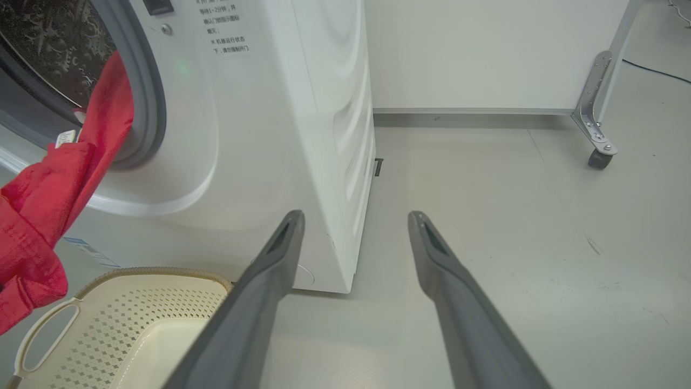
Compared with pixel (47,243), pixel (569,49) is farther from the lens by 0.379 m.
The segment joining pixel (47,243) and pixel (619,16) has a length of 1.019 m.
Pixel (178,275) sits 0.393 m from the camera.
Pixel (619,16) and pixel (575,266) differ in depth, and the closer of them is pixel (575,266).
